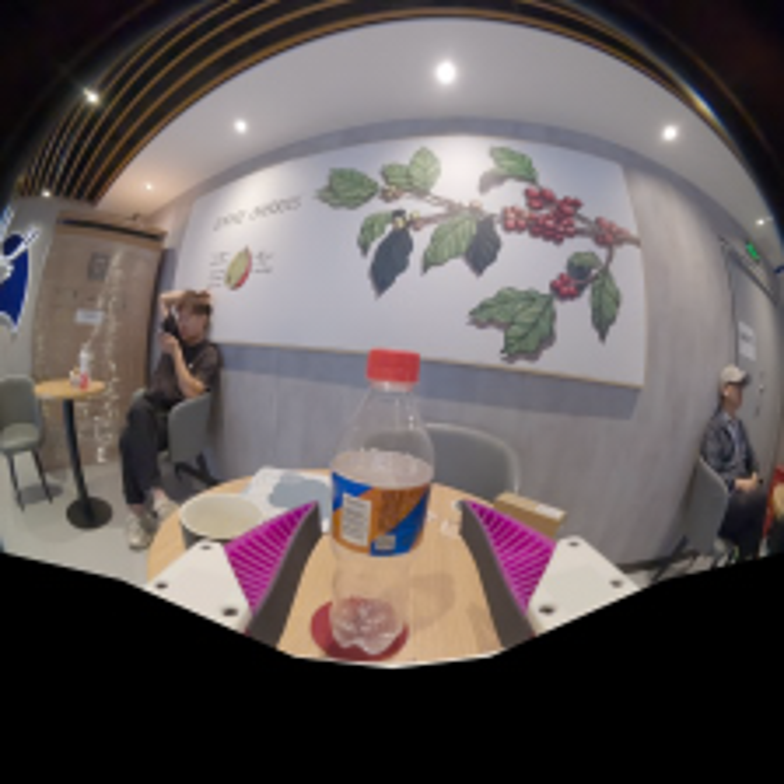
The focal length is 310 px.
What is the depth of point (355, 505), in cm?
15.5
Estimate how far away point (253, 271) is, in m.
1.57
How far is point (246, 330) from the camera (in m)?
1.61
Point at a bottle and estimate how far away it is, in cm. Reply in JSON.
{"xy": [383, 467], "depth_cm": 15.4}
